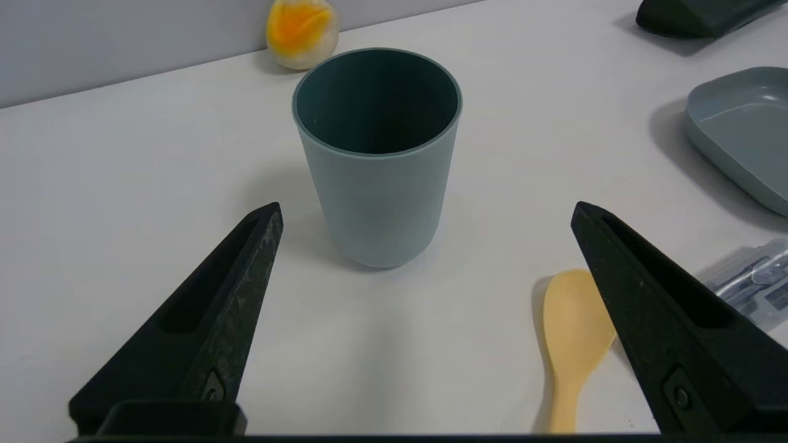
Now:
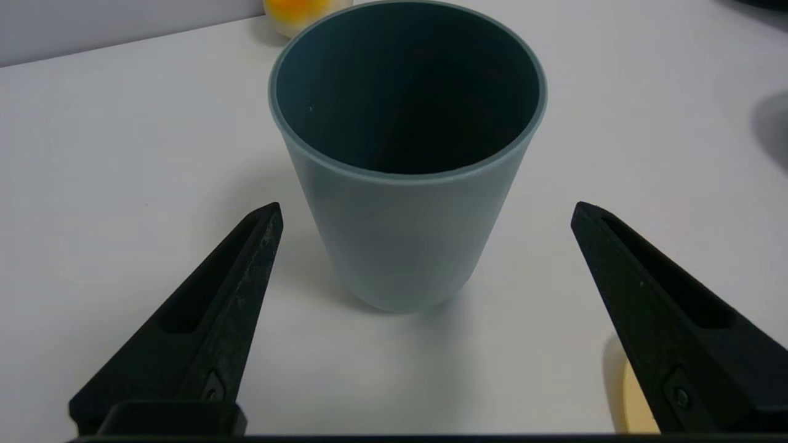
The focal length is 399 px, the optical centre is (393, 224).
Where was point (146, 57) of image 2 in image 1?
[170, 86]
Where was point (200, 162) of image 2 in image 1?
[221, 167]
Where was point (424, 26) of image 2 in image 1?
[388, 63]
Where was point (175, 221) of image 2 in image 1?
[205, 211]
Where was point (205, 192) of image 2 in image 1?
[227, 189]
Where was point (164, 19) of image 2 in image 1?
[184, 55]
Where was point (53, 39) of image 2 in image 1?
[94, 74]
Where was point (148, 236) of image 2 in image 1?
[184, 223]
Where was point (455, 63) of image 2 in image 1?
[410, 86]
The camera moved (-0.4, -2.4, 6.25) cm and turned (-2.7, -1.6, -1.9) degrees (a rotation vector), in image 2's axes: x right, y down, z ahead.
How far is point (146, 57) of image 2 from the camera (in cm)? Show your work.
In image 1: (170, 86)
Lens distortion: small
Corrected for the turn = (170, 86) rotated by (2.7, 1.6, 1.9) degrees = (186, 60)
Parallax in x = 186 − 146 = 40 px
Pixels from centre = 186 − 393 = -207 px
Depth = (focal length × move right − pixels from centre × move ahead) / parallax = (399 × (-0.4) − (-207) × 6.25) / 40 = (-159.6 − (-1293.75)) / 40 = 1134.15 / 40 = 28.4 cm
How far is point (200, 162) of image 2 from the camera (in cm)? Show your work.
In image 1: (221, 167)
Lens distortion: small
Corrected for the turn = (221, 167) rotated by (2.7, 1.6, 1.9) degrees = (235, 143)
Parallax in x = 235 − 200 = 35 px
Pixels from centre = 235 − 393 = -158 px
Depth = (focal length × move right − pixels from centre × move ahead) / parallax = (399 × (-0.4) − (-158) × 6.25) / 35 = (-159.6 − (-987.5)) / 35 = 827.9 / 35 = 23.7 cm
